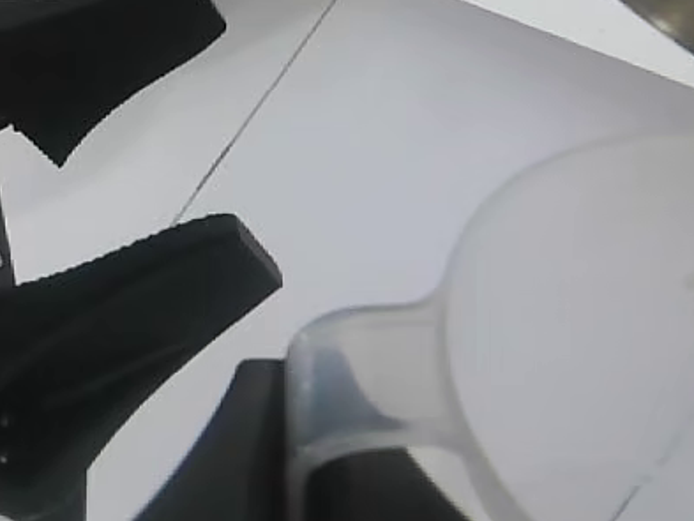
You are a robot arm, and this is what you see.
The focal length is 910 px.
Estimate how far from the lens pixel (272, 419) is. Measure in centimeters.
~10.2 cm
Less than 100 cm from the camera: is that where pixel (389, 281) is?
yes
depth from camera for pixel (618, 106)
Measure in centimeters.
~70.3 cm
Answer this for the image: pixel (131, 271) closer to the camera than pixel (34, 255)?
yes
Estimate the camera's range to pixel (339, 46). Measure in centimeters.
~90.5 cm
